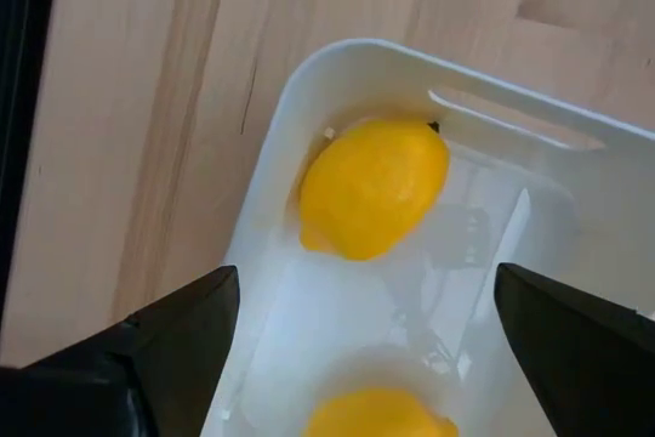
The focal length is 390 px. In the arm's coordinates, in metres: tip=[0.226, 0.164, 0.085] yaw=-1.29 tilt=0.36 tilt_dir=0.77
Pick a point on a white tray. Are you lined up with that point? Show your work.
White tray: at (596, 214)
Where the gripper would land: (371, 261)
Gap right in the picture: about 0.101 m
Gap up in the picture: about 0.019 m
Picture right, in the arm's axes = (cos(yaw), sin(yaw)) = (cos(-1.29), sin(-1.29)) = (0.277, -0.961)
Picture up, in the arm's axes = (-sin(yaw), cos(yaw)) = (0.961, 0.277)
Move = gap right * picture right + gap up * picture up = 0.101 * (0.277, -0.961) + 0.019 * (0.961, 0.277) = (0.046, -0.092) m
Target = tip + move = (0.226, 0.164) + (0.046, -0.092) = (0.272, 0.072) m
Distance to move = sqrt(0.046^2 + (-0.092)^2) = 0.103 m
Lined up (within 0.02 m)? 0.103 >= 0.02, so no
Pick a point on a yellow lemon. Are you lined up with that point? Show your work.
Yellow lemon: at (374, 177)
Where the gripper would land: (371, 261)
Gap right in the picture: about 0.001 m
Gap up in the picture: about 0.032 m
Picture right, in the arm's axes = (cos(yaw), sin(yaw)) = (cos(-1.29), sin(-1.29)) = (0.277, -0.961)
Picture up, in the arm's axes = (-sin(yaw), cos(yaw)) = (0.961, 0.277)
Move = gap right * picture right + gap up * picture up = 0.001 * (0.277, -0.961) + 0.032 * (0.961, 0.277) = (0.031, 0.008) m
Target = tip + move = (0.226, 0.164) + (0.031, 0.008) = (0.257, 0.172) m
Distance to move = sqrt(0.031^2 + 0.008^2) = 0.032 m
Lined up (within 0.02 m)? 0.032 >= 0.02, so no
